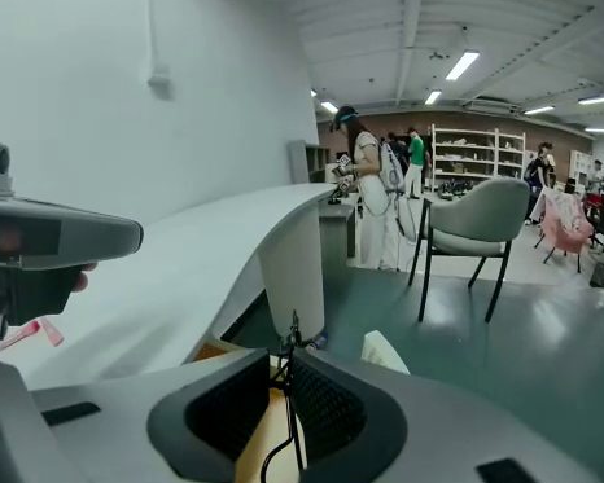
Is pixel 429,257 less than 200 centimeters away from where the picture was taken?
Yes
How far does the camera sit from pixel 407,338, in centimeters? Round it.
89 centimeters
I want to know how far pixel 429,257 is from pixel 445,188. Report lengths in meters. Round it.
4.60 meters
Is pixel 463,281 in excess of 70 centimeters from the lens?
Yes
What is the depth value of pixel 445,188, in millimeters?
4238 millimeters
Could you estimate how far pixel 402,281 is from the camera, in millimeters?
1346 millimeters
